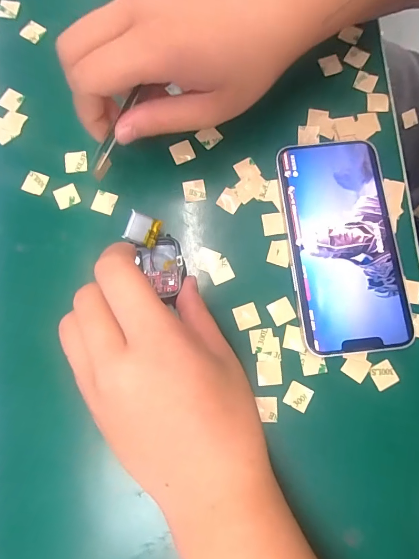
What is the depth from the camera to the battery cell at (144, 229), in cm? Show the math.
Edges: (127, 223), (159, 237)
Actual size across the line of sight ≈ 2.2 cm
Size in the image = √((159 - 127)² + (237 - 223)²) = 35 px
Focal length ≈ 360 px
Distance = focal length · actual size / size in the image = 360 · 2.2 / 35 = 22.6 cm
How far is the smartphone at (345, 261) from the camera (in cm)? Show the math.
Edges: (323, 142), (362, 352)
Actual size across the line of sight ≈ 14.4 cm
Size in the image = √((362 - 323)² + (352 - 142)²) = 214 px
Distance = focal length · actual size / size in the image = 360 · 14.4 / 214 = 24.2 cm
